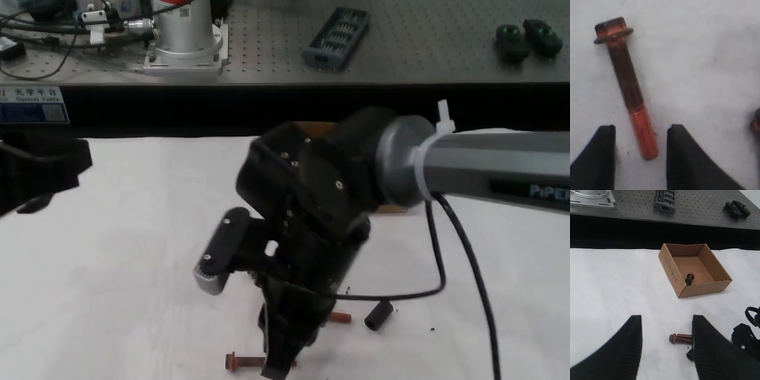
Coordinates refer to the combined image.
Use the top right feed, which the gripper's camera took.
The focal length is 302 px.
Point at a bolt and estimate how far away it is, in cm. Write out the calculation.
Location: (625, 84)
Edge pixels: (609, 19), (635, 138)
Span in pixels = sqrt((635 - 609)^2 + (138 - 19)^2) = 122 px
Actual span: about 6.8 cm
Depth = focal length * actual span / span in pixels = 302 * 6.8 / 122 = 16.8 cm
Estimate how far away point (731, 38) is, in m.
0.170
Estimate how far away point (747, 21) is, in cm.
16.8
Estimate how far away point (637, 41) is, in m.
0.171
